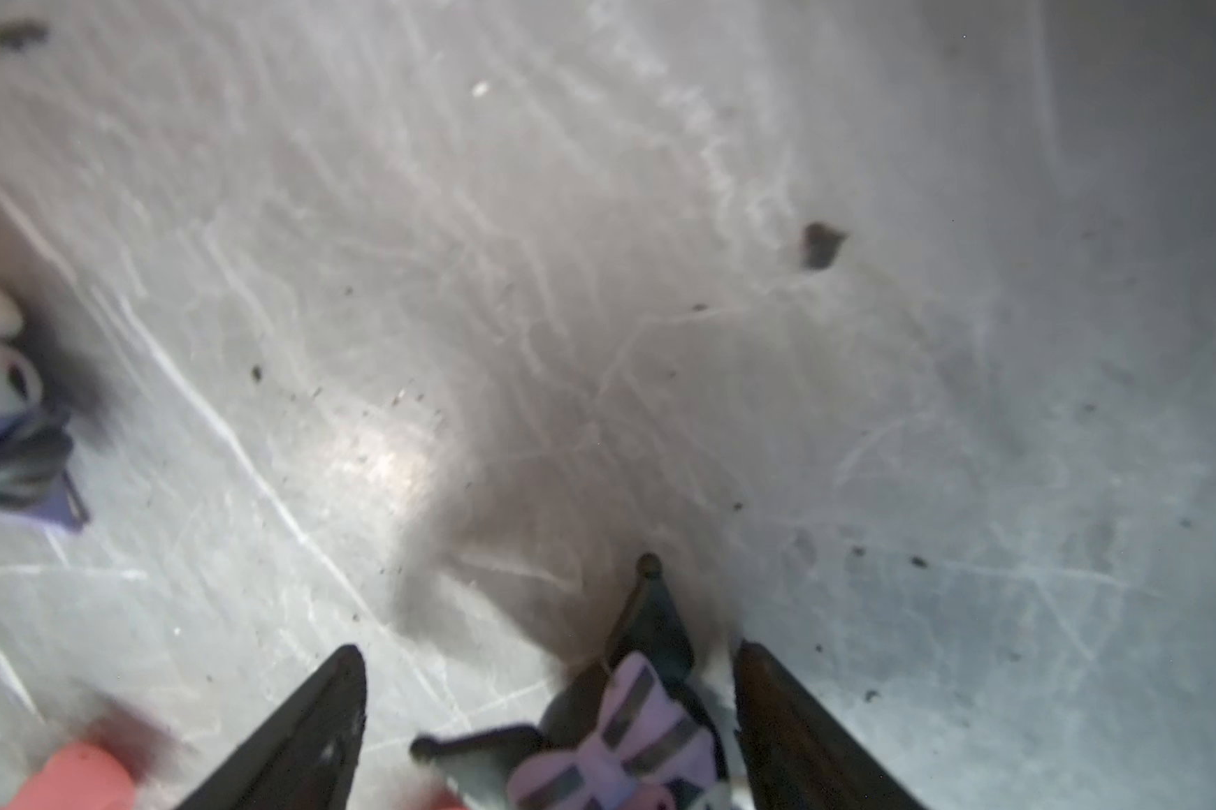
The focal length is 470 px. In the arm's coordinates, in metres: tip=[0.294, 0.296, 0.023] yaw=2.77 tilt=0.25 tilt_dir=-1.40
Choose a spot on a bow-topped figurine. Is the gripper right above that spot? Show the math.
Bow-topped figurine: at (612, 742)
Going straight down, the gripper lands at: (542, 668)
Error right in the picture ≈ 0.014 m
Error up in the picture ≈ 0.001 m
Picture right, in the arm's axes = (cos(yaw), sin(yaw)) = (cos(2.77), sin(2.77)) = (-0.932, 0.363)
Picture up, in the arm's axes = (-sin(yaw), cos(yaw)) = (-0.363, -0.932)
Move = error right × picture right + error up × picture up = 0.014 × (-0.932, 0.363) + 0.001 × (-0.363, -0.932) = (-0.013, 0.004) m
New position = tip + move = (0.294, 0.296) + (-0.013, 0.004) = (0.281, 0.300) m
Length of the move = √((-0.013)² + 0.004²) = 0.014 m
Lined up (within 0.02 m)? 0.014 < 0.02, so yes
